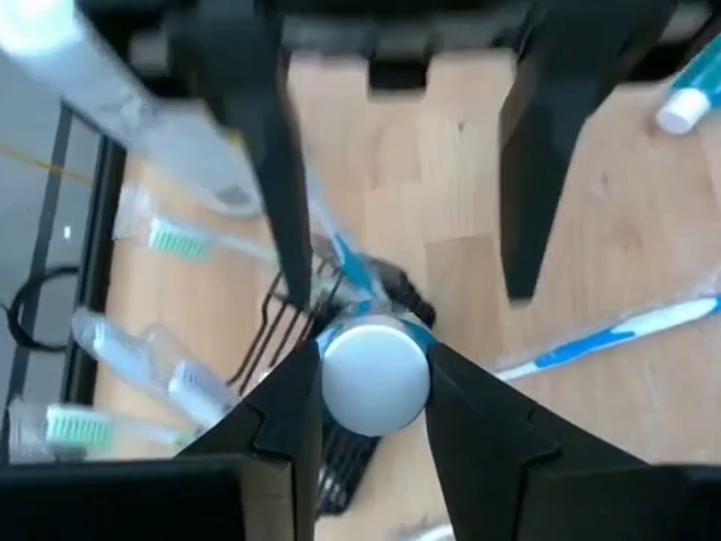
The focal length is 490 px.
Operator: Which is the more distant of point [140, 113] and the blue tube at [373, 373]?
Robot: Point [140, 113]
Operator: Okay, point [529, 140] versus point [236, 332]: which one's closer to the camera?
Robot: Point [529, 140]
Operator: What's the distance from my viewpoint to point [362, 203]? Measure in mm.
Robot: About 395 mm
Operator: Relative to the camera, is point [391, 456] farther off than point [257, 305]? Write 1 for yes and 0 for no.
Robot: 0
Operator: how far is point [362, 203] from the blue tube at [373, 373] in real life
Measure in mm.
Robot: About 311 mm
